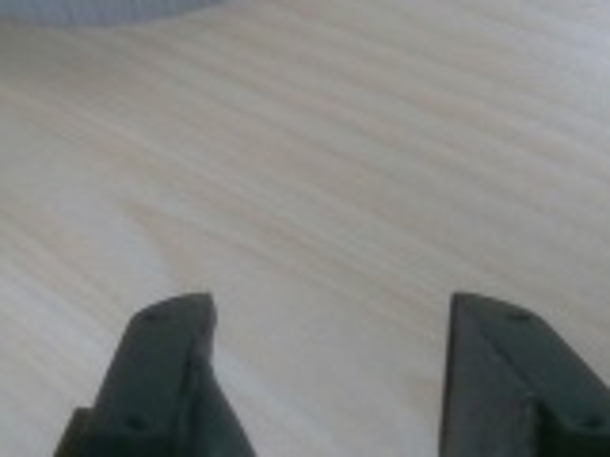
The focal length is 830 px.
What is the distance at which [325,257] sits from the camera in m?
0.199

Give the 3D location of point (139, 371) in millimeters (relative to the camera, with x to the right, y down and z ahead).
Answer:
(-17, 15, 84)

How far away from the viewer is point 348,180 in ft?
0.699

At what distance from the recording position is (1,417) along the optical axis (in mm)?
177

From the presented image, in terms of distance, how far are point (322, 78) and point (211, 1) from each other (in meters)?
0.048

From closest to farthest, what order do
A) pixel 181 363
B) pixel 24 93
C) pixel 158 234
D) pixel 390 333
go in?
pixel 181 363
pixel 390 333
pixel 158 234
pixel 24 93

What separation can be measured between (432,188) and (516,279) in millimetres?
33

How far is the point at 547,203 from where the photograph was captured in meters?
0.205

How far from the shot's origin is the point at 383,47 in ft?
0.796

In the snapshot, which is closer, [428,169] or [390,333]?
[390,333]

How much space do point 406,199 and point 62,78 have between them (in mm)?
108

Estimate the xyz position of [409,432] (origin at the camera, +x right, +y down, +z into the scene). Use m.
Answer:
(0.022, 0.042, 0.171)

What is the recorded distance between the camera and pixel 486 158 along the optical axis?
215 mm

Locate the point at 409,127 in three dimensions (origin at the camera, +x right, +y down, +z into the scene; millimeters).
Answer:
(27, -26, 224)

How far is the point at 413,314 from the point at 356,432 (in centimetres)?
3.2

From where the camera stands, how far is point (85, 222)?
20.9 cm

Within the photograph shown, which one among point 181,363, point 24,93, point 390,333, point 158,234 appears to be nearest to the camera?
point 181,363

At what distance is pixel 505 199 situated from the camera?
0.207 m

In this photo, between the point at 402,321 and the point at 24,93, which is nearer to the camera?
the point at 402,321

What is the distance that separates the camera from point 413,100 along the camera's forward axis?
0.752 feet

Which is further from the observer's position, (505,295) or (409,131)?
(409,131)

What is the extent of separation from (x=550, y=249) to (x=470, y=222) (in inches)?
0.77

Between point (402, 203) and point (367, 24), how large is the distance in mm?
68
